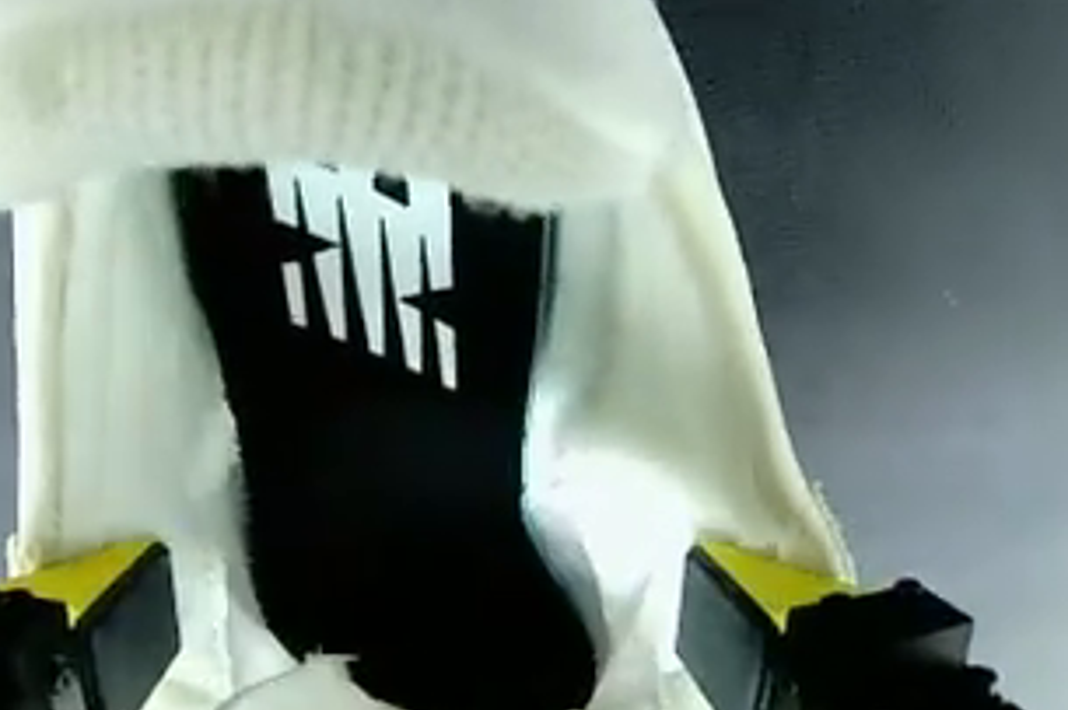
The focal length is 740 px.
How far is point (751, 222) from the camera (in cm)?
15.8
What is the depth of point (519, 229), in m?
0.118
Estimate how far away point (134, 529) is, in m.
0.102
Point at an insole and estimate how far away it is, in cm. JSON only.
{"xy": [365, 299], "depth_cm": 12.4}
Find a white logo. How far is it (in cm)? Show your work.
Location: (383, 225)
Edges: (285, 279), (450, 272)
Size in pixels = √((450 − 285)² + (279 − 272)²) = 165 px
Physical size ≈ 2.8 cm
Distance from the camera = focal length × physical size / size in pixels = 740 × 2.8 / 165 = 12.6 cm
